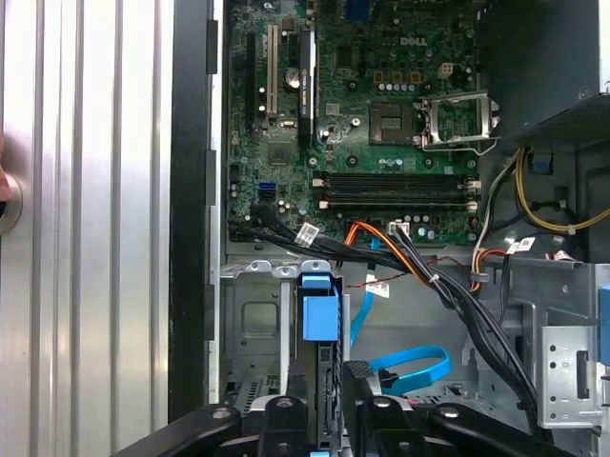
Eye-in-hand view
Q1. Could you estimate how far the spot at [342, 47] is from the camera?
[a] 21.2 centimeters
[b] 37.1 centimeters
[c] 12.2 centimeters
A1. [b]

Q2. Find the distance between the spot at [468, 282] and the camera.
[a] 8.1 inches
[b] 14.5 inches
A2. [b]

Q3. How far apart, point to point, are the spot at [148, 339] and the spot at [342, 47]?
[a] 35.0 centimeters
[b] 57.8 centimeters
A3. [a]

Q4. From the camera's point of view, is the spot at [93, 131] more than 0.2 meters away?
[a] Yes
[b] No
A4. [a]

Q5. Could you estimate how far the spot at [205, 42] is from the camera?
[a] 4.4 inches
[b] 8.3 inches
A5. [b]

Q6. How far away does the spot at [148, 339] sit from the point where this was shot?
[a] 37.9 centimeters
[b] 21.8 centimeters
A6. [a]

